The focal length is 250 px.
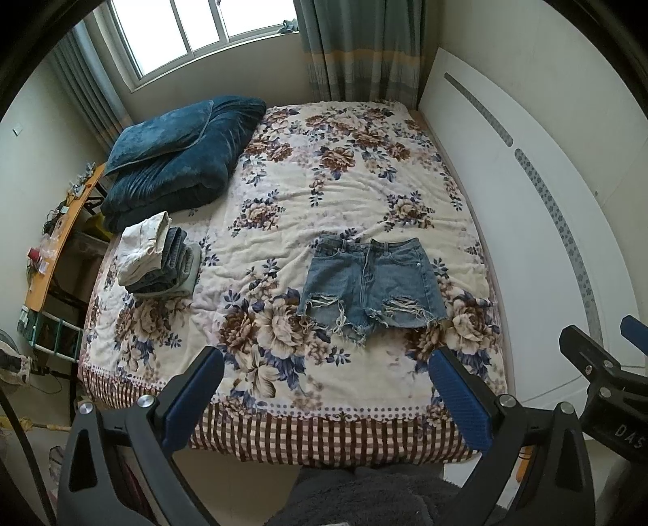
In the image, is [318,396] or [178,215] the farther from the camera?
[178,215]

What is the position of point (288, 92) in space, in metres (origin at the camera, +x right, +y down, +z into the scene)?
(-0.272, -1.312, 1.422)

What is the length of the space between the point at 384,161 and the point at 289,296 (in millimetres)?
733

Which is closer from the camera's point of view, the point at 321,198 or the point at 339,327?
the point at 339,327

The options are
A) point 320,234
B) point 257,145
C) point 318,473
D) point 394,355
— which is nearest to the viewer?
point 318,473

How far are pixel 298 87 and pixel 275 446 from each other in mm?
1985

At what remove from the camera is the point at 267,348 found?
70.8 cm

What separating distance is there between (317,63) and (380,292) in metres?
1.456

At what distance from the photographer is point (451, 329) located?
68.7 centimetres

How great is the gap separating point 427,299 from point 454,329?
13.0cm

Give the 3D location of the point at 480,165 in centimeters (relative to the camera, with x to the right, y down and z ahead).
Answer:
(64.2, -45.4, 81.8)

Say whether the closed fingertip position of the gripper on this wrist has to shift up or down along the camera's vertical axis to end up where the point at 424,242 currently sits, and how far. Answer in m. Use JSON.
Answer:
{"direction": "up", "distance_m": 0.150}

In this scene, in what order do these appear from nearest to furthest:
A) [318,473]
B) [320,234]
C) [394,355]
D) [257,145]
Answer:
1. [318,473]
2. [394,355]
3. [320,234]
4. [257,145]

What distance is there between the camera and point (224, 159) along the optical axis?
0.979m

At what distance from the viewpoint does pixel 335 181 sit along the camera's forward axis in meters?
0.981

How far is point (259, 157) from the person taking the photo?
1113mm

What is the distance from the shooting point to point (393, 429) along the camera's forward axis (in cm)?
56.7

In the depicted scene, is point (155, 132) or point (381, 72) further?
point (381, 72)

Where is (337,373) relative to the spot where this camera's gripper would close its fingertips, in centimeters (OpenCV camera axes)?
(3.0, 24.2, 53.1)

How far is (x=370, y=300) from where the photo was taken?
29.36 inches

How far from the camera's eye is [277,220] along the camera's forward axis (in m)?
0.924

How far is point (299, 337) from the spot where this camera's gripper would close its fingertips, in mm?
612

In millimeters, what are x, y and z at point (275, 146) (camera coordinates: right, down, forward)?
(-262, -658, 1136)

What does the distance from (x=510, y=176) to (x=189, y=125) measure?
55.62 inches

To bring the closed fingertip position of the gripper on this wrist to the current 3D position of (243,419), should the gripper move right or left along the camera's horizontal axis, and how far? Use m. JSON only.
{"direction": "left", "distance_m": 0.239}

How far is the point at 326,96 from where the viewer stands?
138.6 centimetres

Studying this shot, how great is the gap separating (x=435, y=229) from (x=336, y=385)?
64.4 centimetres
